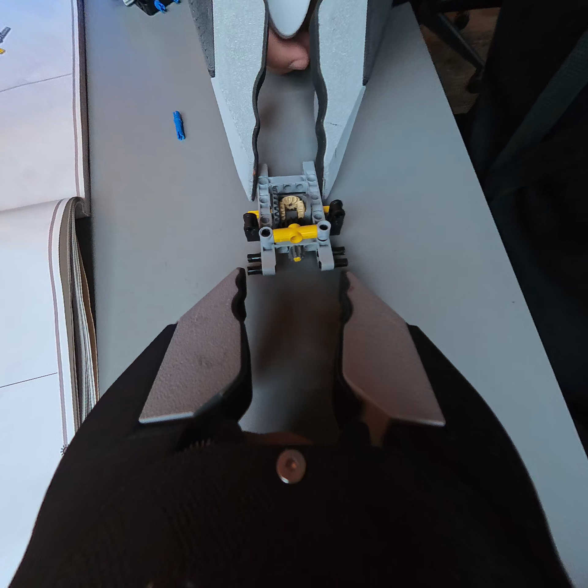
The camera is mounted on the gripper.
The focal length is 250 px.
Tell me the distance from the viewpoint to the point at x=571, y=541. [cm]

11.7 centimeters.

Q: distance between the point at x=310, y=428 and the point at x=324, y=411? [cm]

1.2 centimeters.

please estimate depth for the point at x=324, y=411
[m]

0.138 meters.

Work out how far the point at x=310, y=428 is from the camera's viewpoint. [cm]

13.6 centimeters.

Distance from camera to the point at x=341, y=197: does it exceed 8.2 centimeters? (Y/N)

Y.

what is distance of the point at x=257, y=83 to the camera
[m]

0.132 meters.

